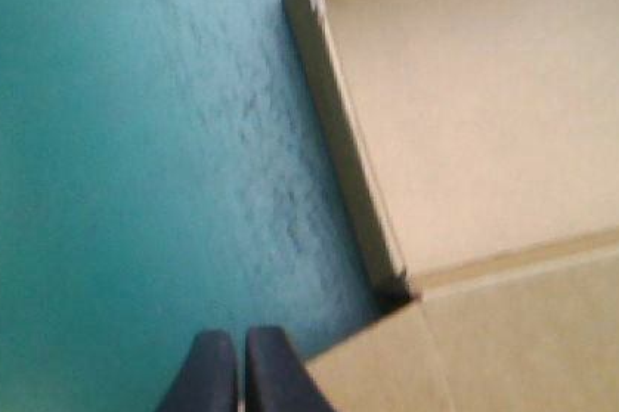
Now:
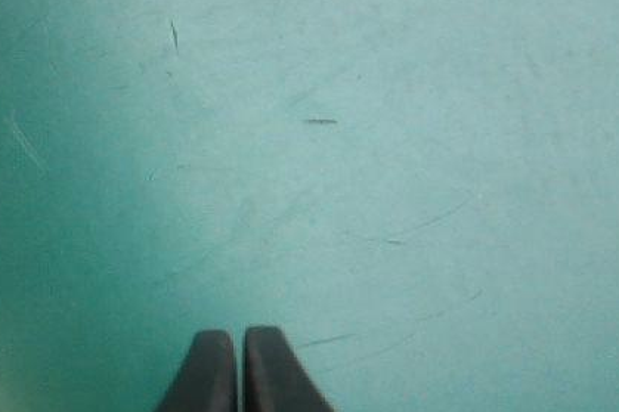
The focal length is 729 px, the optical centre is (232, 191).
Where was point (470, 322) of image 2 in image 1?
out of view
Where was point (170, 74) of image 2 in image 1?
out of view
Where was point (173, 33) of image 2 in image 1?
out of view
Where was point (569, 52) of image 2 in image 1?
out of view
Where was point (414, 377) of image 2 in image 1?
out of view
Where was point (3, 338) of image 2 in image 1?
out of view
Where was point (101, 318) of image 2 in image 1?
out of view
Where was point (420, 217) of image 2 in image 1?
out of view
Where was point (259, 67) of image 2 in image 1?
out of view
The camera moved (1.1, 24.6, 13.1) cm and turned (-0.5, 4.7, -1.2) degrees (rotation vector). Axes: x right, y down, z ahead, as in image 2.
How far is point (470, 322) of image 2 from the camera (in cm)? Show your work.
Match in image 1: out of view, so can't triangulate
Depth ≈ 20.4 cm
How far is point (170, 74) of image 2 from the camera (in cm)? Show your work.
Match in image 1: out of view, so can't triangulate
Depth ≈ 21.7 cm
